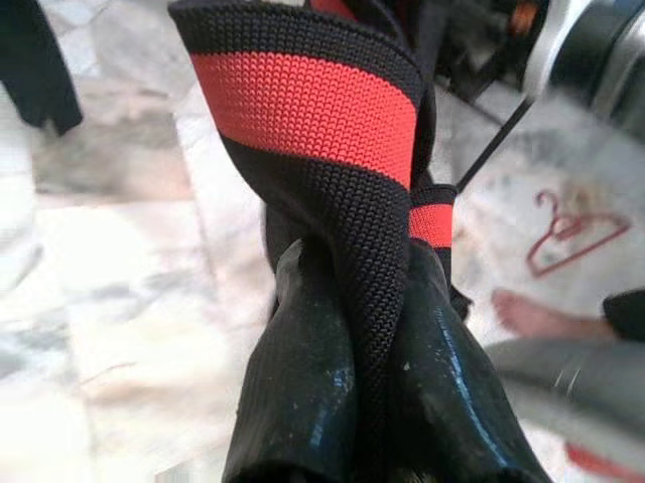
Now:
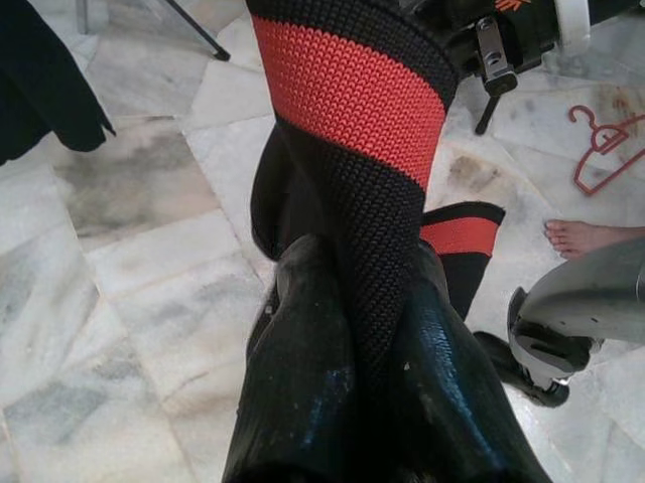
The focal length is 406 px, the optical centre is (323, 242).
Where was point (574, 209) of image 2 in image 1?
[522, 285]
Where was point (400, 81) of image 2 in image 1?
moved
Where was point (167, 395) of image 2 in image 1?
[90, 377]
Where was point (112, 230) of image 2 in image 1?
[74, 194]
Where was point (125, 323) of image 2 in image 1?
[64, 292]
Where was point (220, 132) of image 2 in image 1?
[211, 124]
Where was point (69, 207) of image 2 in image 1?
[33, 158]
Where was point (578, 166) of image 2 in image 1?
[535, 246]
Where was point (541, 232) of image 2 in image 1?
[489, 298]
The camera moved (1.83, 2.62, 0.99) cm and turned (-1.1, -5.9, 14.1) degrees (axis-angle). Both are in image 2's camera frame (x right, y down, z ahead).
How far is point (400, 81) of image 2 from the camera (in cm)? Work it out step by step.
In image 1: it moved, so can't triangulate
Depth ≈ 6.0 cm
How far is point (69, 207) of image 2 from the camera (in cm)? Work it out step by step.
In image 1: (33, 158)
Lens distortion: small
With the camera's turn undone = (33, 158) rotated by (1.1, 5.9, -14.1) degrees = (80, 219)
Parallax in y = 219 − 207 = 12 px
Pixels from centre = 219 − 242 = -23 px
Depth = (focal length × move down − pixels from centre × move ahead) ÷ parallax = (406 × 2.62 − (-23) × 0.99) ÷ 12 = (1063.72 − (-22.77)) ÷ 12 = 1086.49 ÷ 12 = 90.5 cm
